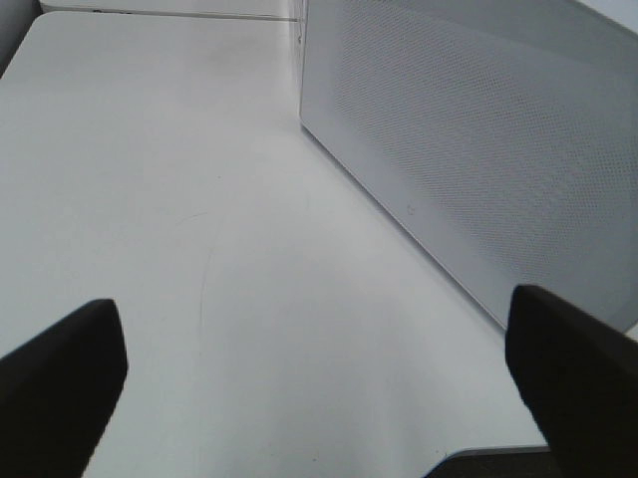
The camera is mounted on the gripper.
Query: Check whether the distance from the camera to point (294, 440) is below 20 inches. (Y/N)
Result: Y
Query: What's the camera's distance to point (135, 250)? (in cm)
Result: 42.5 centimetres
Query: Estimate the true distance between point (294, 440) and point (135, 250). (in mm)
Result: 208 millimetres
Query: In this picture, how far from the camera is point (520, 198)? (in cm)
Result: 32.4 centimetres
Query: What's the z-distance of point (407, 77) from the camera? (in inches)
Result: 14.7 inches
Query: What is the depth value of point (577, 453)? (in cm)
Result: 9.6 centimetres
